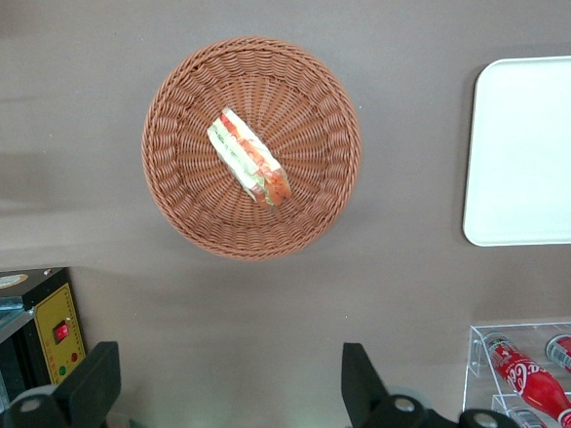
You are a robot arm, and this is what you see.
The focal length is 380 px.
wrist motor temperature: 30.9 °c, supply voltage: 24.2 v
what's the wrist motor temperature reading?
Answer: 30.9 °c
the round reddish-brown wicker basket seen at column 181, row 197 relative to the jaws, all three axes please
Answer: 10.2 centimetres left; 3.1 centimetres up; 39.9 centimetres forward
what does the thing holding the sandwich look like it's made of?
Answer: woven wicker
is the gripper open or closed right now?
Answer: the gripper is open.
Quick sanity check: is the sandwich seen at column 248, row 159 closer than 56 centimetres to the end effector tips?
Answer: yep
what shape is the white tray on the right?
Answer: rectangular with rounded corners
